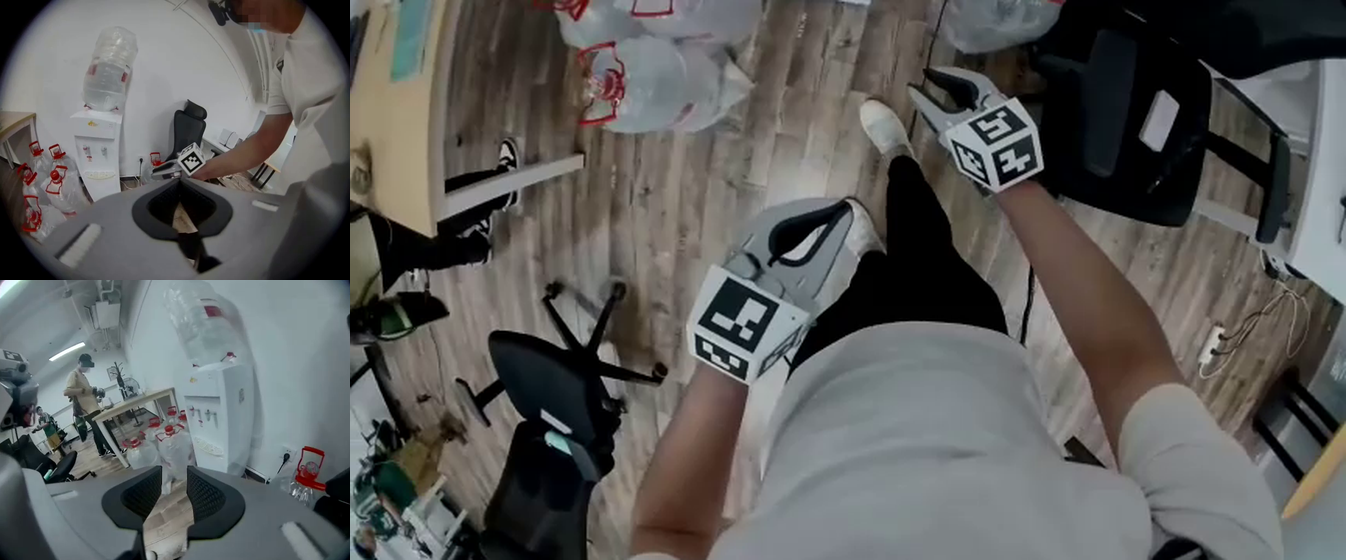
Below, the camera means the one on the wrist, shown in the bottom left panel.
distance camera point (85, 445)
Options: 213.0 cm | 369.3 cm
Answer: 213.0 cm
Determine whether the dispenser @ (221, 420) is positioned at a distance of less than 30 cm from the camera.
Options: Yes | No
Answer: No
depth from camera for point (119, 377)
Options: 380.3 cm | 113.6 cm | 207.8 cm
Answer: 207.8 cm
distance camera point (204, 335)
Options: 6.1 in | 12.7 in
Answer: 12.7 in
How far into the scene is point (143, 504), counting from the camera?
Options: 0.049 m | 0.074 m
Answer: 0.074 m
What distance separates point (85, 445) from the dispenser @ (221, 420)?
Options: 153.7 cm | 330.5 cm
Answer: 330.5 cm
